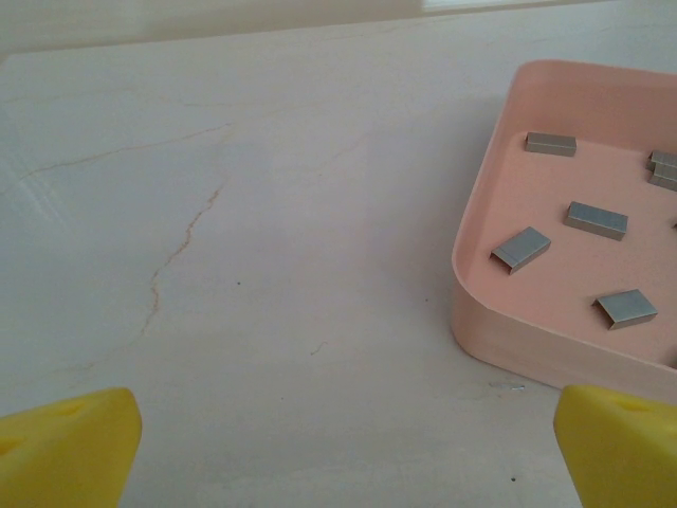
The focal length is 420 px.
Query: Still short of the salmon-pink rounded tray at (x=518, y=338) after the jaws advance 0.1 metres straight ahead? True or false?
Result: false
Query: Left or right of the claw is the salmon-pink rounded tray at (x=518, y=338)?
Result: right
